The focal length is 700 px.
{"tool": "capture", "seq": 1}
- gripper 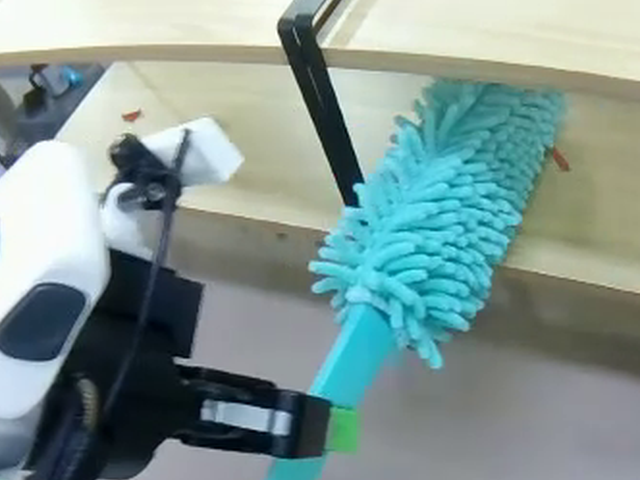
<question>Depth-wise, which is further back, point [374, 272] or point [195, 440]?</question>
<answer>point [374, 272]</answer>
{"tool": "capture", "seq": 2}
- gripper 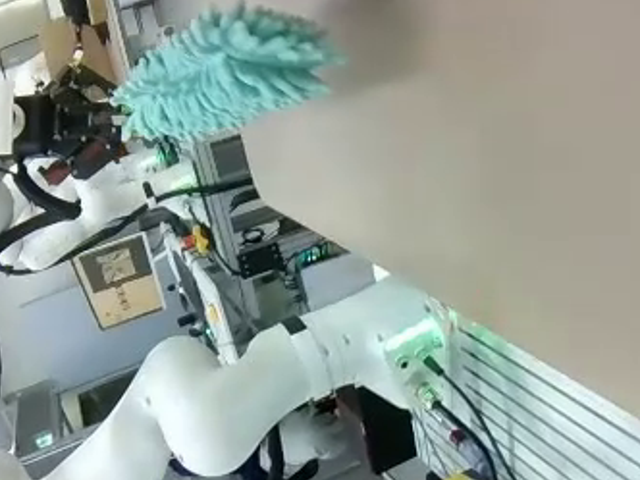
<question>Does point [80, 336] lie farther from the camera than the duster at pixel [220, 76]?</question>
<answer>yes</answer>
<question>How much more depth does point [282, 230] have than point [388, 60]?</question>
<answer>2.06 meters</answer>
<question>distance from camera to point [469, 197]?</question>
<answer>0.49 meters</answer>
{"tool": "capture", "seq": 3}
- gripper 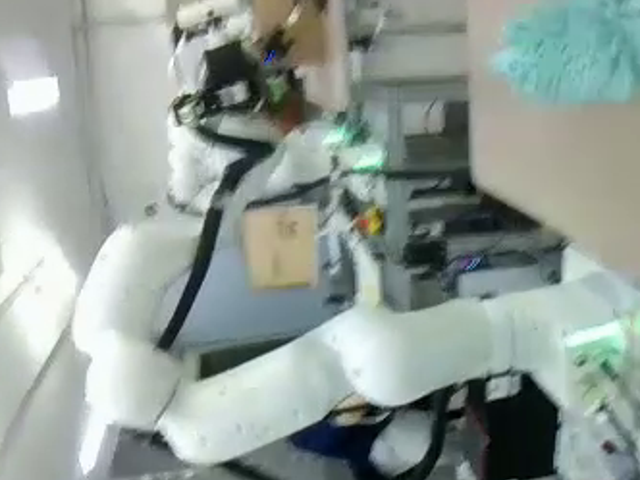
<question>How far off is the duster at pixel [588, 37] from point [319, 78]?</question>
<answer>1.97 meters</answer>
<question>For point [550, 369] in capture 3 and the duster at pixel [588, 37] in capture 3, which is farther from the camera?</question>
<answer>point [550, 369] in capture 3</answer>
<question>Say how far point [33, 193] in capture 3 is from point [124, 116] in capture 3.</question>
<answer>1.80 meters</answer>
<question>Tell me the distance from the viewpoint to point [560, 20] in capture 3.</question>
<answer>0.63 meters</answer>
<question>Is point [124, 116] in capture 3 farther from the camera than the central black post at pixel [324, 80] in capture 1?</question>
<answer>yes</answer>
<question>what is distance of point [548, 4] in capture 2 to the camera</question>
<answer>0.35 meters</answer>
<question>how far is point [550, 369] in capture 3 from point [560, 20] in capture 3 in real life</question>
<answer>0.49 meters</answer>
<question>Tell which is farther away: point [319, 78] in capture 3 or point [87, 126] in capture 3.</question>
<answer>point [87, 126] in capture 3</answer>
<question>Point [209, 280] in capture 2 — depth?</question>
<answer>2.62 meters</answer>
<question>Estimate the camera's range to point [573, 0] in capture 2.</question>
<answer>0.33 meters</answer>
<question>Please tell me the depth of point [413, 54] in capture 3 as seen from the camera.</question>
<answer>3.51 meters</answer>
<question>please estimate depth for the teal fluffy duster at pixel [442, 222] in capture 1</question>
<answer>0.40 meters</answer>
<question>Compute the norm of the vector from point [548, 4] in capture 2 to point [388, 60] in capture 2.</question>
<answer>0.20 meters</answer>
